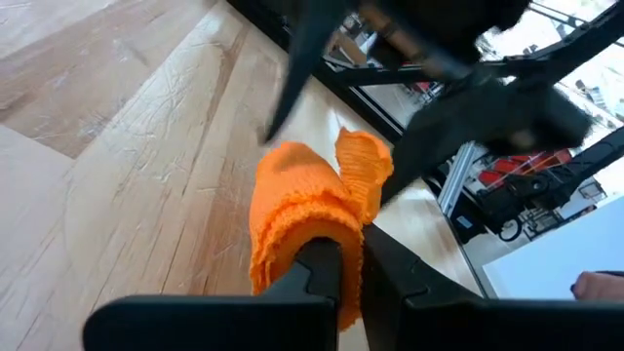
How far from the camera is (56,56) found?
0.469ft

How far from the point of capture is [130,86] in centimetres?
16.5

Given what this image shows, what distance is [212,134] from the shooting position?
0.19m

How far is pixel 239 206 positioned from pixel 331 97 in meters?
0.29

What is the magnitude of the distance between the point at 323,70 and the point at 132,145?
0.34 m

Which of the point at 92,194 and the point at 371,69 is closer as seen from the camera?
the point at 92,194

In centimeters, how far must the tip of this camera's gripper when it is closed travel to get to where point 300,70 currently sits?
6.8

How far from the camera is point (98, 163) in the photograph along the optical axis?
128 millimetres

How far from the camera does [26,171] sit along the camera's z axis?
0.11 metres

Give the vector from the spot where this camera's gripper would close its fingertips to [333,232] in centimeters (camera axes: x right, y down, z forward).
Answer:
(-0.5, -0.4, -2.3)

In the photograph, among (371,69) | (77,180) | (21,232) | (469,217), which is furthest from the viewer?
(469,217)

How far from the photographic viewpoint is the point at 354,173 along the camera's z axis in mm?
105

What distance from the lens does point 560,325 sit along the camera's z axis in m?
0.04

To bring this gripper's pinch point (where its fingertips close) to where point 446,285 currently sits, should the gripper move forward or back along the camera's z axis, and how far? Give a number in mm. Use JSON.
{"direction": "back", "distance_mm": 48}

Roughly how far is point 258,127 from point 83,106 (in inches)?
4.54

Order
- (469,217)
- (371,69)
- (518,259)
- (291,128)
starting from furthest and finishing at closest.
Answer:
(518,259) → (469,217) → (371,69) → (291,128)

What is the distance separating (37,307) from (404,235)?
0.28m

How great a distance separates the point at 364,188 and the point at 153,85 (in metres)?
0.14

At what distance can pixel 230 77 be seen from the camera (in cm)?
25.0

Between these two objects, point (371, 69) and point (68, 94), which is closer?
point (68, 94)

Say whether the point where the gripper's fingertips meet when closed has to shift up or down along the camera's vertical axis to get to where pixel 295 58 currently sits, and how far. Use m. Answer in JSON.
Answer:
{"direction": "up", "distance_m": 0.068}

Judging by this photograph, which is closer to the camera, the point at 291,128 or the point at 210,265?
the point at 210,265

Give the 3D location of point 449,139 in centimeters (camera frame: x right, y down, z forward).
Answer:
(6.1, -1.7, 14.1)

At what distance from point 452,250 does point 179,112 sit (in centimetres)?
35.8

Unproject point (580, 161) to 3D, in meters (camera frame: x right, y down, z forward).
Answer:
(0.505, -0.031, 0.592)

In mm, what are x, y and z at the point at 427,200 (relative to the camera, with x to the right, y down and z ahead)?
(164, 32, 456)

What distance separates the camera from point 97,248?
0.355 feet
